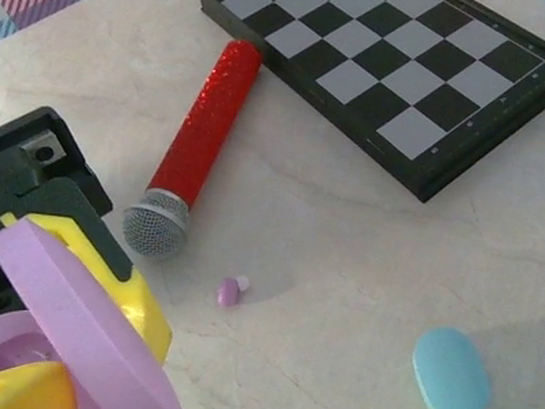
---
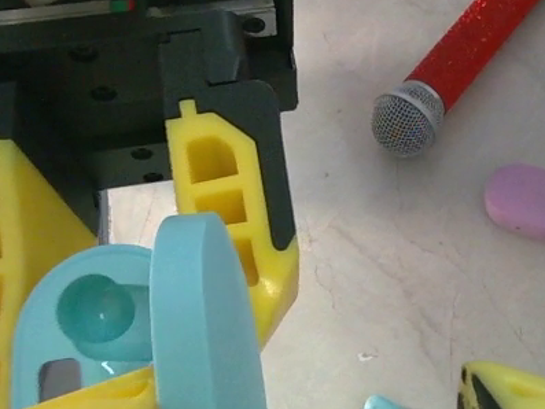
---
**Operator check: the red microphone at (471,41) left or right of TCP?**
Right, judging by the image.

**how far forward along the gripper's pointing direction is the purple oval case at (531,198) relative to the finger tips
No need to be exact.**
23 cm.

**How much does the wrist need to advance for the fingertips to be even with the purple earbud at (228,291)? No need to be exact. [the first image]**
25 cm along the approach axis.

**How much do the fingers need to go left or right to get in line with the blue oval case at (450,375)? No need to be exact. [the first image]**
It comes to 8 cm to the right.

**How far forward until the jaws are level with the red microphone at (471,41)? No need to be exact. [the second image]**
Roughly 34 cm.

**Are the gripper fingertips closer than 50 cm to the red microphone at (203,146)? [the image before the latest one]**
yes

